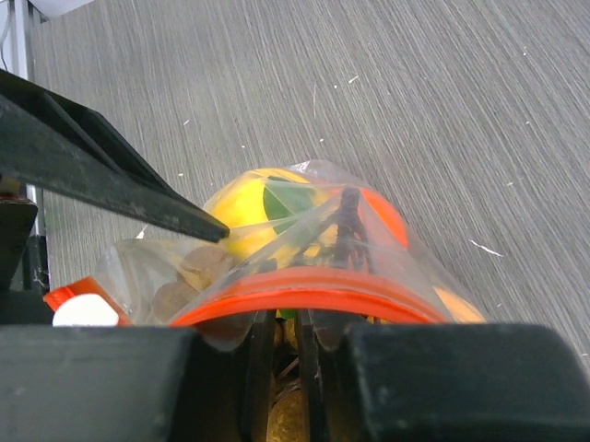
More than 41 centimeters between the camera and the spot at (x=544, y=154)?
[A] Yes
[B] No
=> [B]
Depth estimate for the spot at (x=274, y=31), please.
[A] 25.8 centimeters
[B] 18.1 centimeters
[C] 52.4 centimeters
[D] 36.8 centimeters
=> [D]
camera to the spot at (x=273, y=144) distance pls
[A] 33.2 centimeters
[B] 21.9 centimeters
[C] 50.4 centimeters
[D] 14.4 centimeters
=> [A]
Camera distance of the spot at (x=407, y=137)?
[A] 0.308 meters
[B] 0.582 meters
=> [A]
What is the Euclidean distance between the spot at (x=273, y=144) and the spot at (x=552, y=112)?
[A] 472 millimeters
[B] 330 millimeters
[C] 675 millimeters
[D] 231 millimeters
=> [D]
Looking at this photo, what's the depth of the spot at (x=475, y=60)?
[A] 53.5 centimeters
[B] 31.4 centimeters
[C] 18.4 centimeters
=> [B]
